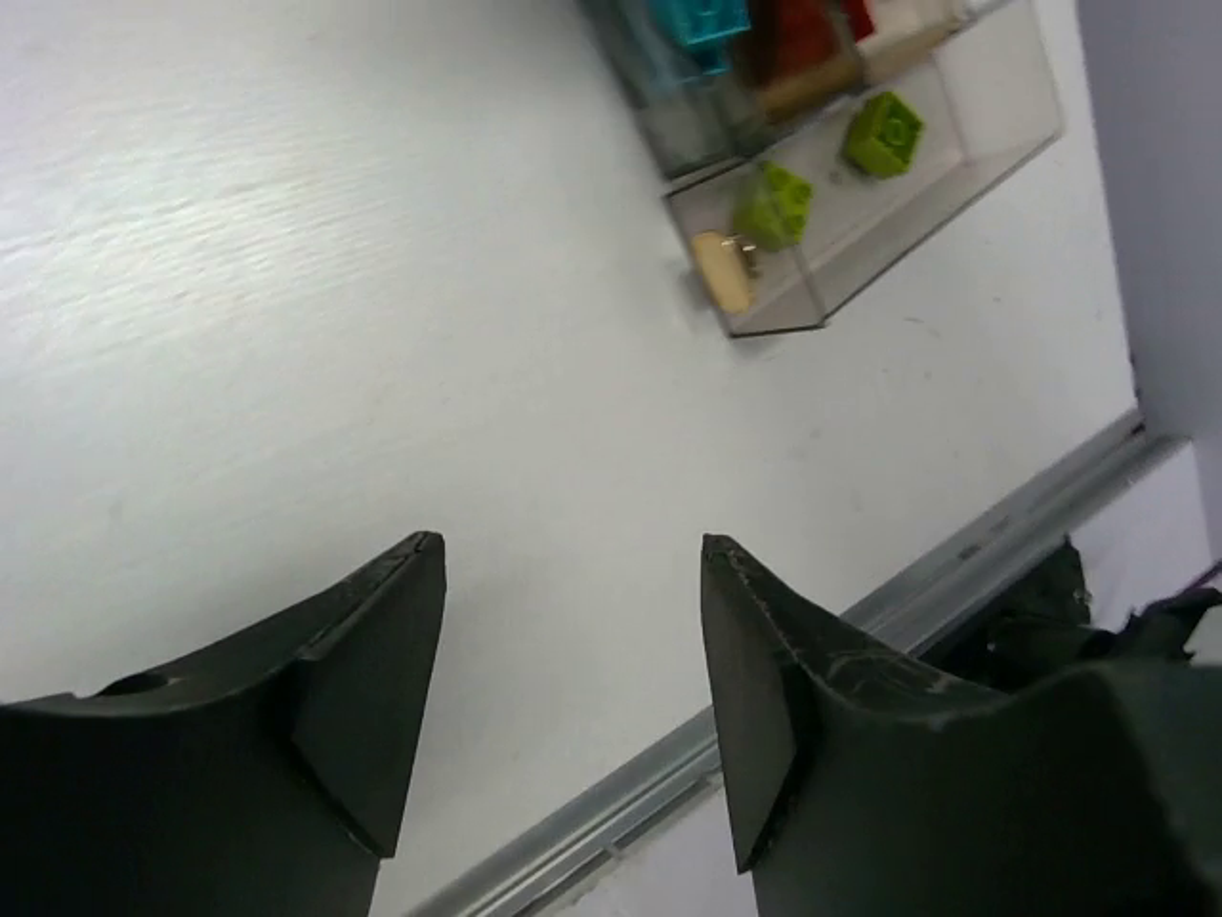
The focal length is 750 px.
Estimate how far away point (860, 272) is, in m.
0.38
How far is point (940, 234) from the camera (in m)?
0.46
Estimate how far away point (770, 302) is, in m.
0.34
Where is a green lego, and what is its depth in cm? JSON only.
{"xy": [884, 134], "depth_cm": 39.7}
